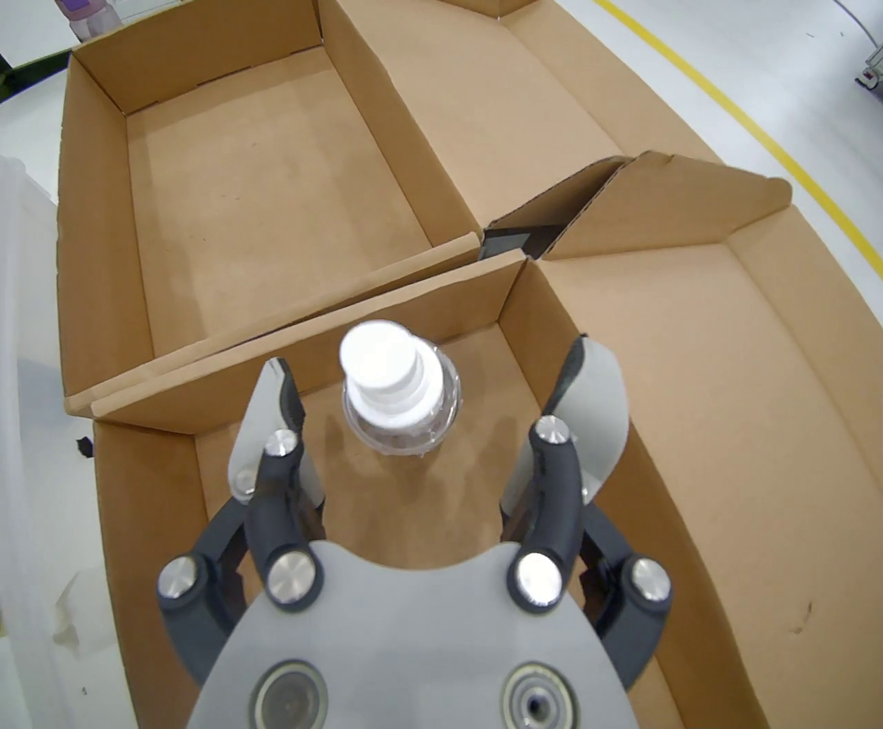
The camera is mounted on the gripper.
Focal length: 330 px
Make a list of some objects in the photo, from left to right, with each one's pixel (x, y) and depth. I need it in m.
- open cardboard box: [232, 172], 0.264 m
- open cardboard box: [750, 466], 0.145 m

